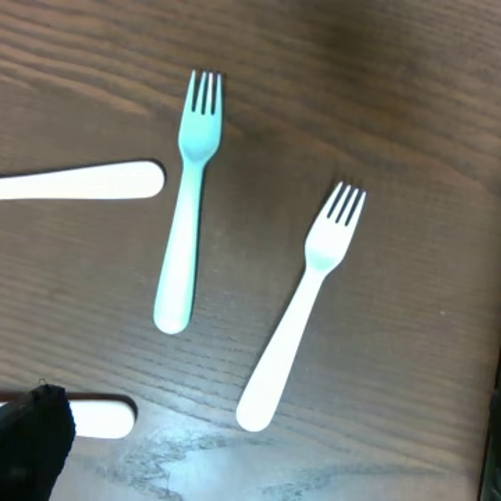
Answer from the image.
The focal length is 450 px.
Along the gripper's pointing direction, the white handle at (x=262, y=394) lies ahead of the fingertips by 142 mm.
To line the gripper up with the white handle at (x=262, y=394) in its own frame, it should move 8 mm to the left and 131 mm down.
